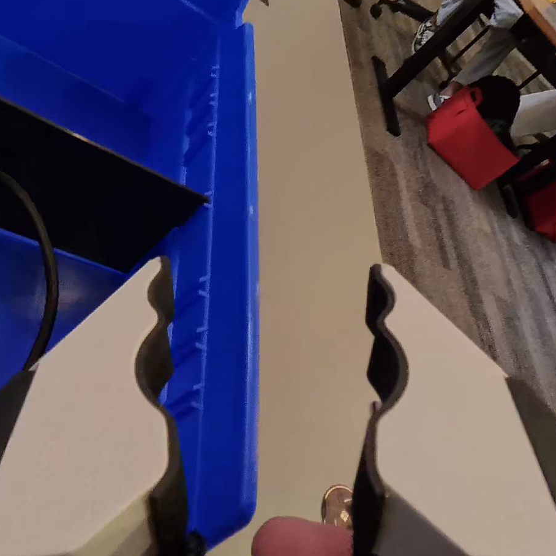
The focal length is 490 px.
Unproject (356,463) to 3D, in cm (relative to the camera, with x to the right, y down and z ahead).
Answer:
(4.8, 11.9, 30.5)

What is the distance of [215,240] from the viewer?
0.673ft

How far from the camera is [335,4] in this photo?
2.213 feet

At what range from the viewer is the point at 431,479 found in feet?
0.232

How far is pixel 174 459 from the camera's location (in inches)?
2.86

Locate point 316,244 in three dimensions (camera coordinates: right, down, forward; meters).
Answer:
(0.029, -0.024, 0.392)

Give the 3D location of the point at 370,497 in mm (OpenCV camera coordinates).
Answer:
(13, 33, 71)

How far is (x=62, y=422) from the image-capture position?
7.8cm

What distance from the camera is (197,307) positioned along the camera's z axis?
19.4 cm

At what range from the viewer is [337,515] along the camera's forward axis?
0.899 feet

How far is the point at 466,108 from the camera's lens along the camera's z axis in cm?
250.6

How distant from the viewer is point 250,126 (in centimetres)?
22.7
